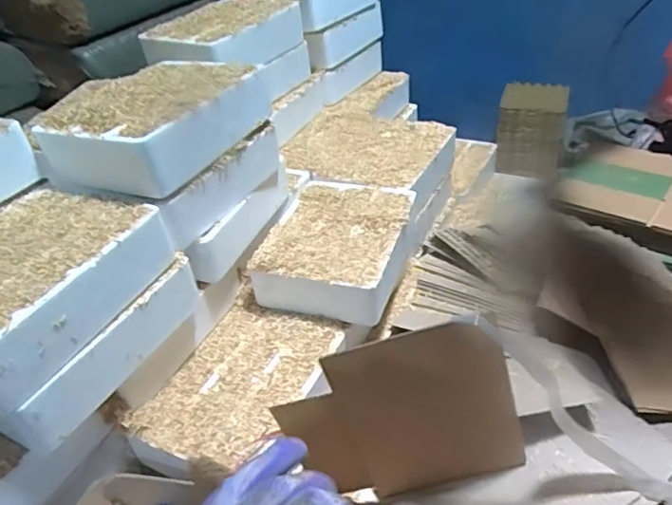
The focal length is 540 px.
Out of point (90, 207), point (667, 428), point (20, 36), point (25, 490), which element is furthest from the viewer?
point (20, 36)

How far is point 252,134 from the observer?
717 millimetres

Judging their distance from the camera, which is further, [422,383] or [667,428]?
[667,428]

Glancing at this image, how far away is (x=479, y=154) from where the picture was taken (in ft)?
4.032

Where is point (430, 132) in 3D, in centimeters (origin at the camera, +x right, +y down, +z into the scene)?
(17.6, -22.3, 99.9)

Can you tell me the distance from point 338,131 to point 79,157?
1.768ft

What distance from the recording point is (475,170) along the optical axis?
117.7 centimetres

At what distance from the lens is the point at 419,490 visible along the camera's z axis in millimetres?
667

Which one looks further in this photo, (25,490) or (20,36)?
(20,36)

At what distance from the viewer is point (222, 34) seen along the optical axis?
2.860ft

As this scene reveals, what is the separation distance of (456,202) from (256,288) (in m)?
0.529

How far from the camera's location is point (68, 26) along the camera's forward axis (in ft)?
5.654

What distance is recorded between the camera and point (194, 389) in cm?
66.8

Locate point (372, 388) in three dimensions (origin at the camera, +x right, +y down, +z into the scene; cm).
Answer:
(3.9, 14.5, 57.3)

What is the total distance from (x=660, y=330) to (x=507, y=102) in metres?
2.056

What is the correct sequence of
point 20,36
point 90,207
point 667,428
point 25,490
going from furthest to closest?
point 20,36 → point 667,428 → point 90,207 → point 25,490

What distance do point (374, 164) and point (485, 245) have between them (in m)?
0.235

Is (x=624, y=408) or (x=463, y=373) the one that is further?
(x=624, y=408)

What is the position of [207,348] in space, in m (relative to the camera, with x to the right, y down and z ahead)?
(-0.173, 0.129, 0.720)

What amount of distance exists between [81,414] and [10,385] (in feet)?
0.292

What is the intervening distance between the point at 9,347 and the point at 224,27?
64.2 centimetres

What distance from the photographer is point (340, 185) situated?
0.891 m

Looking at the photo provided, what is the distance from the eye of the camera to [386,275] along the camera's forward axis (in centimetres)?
72.7
